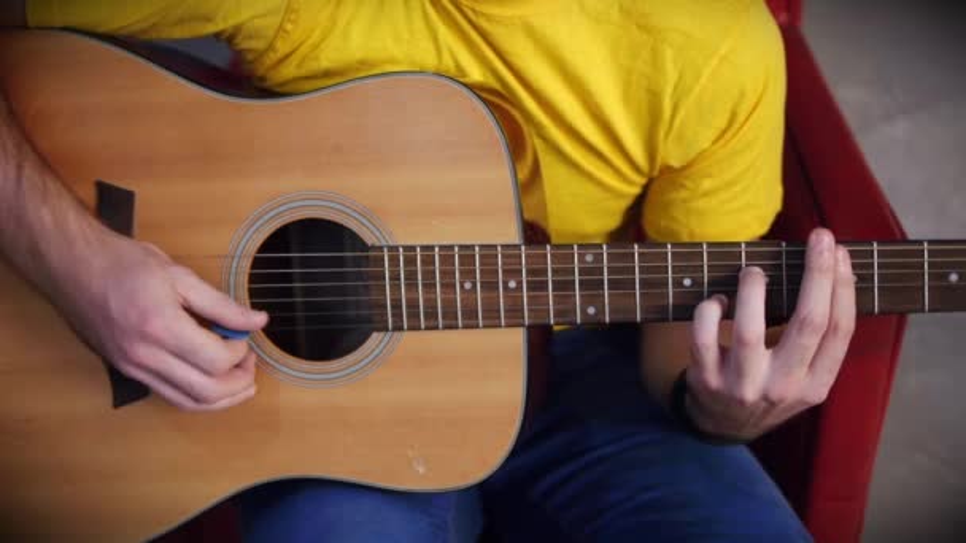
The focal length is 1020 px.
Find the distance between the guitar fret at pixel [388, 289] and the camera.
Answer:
0.68 metres
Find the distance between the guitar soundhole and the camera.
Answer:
0.70 metres
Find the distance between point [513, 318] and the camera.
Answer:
0.68 metres
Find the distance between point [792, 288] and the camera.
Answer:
0.68 metres
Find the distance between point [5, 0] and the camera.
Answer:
0.69 metres
